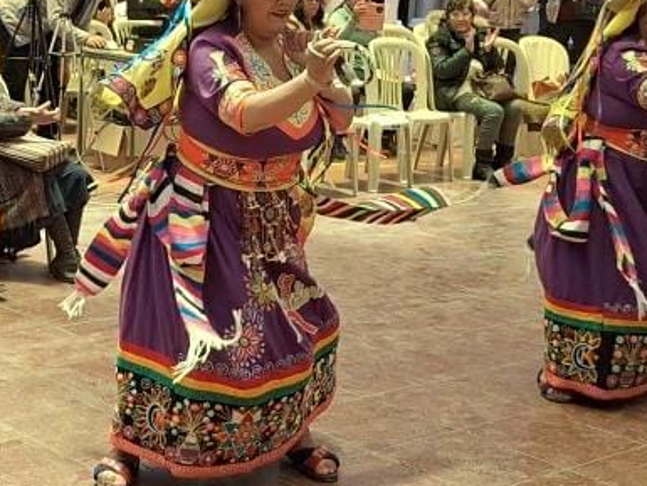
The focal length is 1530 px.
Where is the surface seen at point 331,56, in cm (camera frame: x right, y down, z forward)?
(2, -41, 341)

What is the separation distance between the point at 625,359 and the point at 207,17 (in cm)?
192

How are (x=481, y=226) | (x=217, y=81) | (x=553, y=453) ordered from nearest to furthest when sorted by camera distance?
(x=217, y=81) < (x=553, y=453) < (x=481, y=226)

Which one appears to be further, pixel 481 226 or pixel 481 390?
pixel 481 226

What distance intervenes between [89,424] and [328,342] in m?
0.84

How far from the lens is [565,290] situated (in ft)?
16.3

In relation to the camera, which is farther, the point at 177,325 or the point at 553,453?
the point at 553,453

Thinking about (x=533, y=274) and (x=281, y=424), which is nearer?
(x=281, y=424)

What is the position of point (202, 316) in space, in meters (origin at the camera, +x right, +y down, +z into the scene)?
(-0.29, 0.18, 3.68)

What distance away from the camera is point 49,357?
5.12m

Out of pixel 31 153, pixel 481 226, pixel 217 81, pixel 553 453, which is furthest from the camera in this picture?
pixel 481 226

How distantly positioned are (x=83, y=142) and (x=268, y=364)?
549 centimetres

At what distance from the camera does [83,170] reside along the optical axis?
6.37 meters

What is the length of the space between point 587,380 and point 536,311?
4.56 ft

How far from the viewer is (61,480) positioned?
13.0ft

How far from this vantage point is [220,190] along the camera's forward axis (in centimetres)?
382

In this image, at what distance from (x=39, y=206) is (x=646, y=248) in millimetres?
2484

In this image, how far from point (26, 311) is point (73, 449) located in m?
1.58

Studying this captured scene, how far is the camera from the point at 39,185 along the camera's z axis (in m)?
6.18

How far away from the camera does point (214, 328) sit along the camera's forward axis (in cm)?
374

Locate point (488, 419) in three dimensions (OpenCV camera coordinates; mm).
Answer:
(500, 540, 4814)

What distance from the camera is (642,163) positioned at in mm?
4954

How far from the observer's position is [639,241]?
493cm
